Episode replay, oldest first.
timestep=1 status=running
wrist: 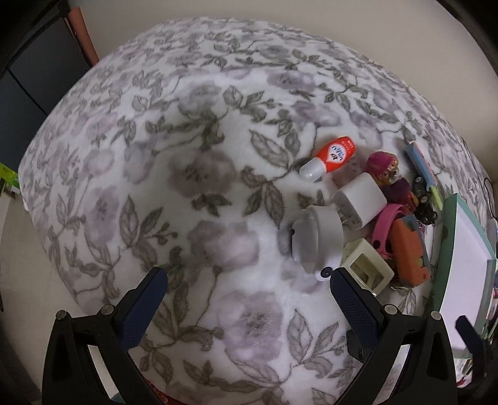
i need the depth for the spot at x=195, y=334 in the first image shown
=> Around 5.7in.
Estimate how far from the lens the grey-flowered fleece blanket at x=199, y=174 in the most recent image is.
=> Around 7.3in.
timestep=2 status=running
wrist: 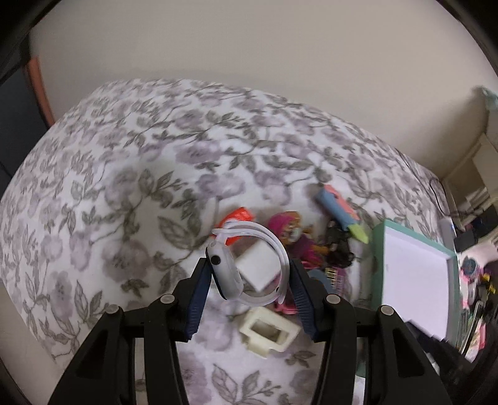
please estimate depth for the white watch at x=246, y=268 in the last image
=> Around 7.5in.
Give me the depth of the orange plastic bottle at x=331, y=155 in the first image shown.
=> Around 6.8in.
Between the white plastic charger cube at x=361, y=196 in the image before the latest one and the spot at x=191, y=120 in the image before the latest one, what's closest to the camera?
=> The white plastic charger cube at x=361, y=196 in the image before the latest one.
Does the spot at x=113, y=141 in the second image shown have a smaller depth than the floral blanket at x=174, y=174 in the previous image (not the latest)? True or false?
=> False.
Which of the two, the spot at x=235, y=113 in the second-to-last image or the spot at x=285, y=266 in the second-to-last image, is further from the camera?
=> The spot at x=235, y=113 in the second-to-last image.
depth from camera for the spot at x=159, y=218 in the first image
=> Around 6.9in.
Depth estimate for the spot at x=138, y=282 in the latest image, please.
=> Around 7.3in.
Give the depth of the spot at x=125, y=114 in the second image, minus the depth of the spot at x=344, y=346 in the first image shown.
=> 7.6in.
